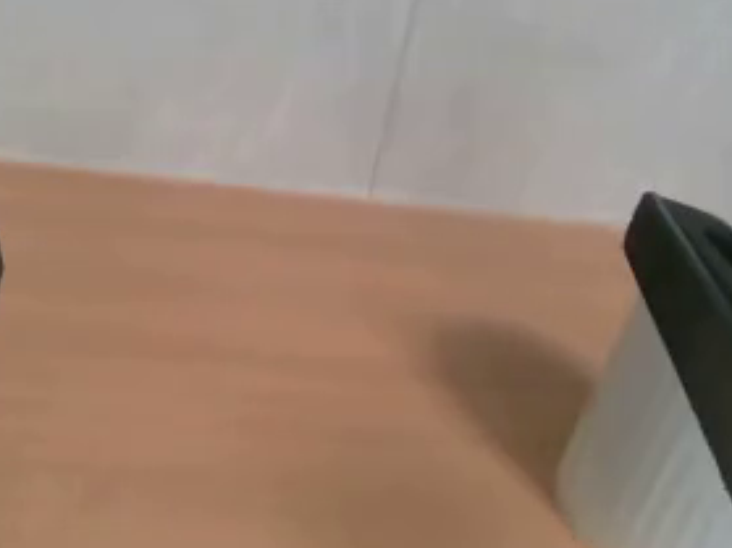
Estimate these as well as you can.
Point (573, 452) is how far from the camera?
61.9 cm
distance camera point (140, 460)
56.3 cm
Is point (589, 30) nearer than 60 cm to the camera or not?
No
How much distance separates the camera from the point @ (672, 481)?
54.7 cm
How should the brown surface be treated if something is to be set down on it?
Lower the item gently and avoid dragging it, so the surface doesn't get scratched.
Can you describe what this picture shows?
A slightly blurry close view shows a brown wood-like surface against a pale grey area with a thin dark line, with a whitish object with a black part at the right edge.
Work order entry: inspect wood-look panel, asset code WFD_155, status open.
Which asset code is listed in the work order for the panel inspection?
The asset code listed is WFD_155.
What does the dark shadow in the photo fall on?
The brown wood-like surface
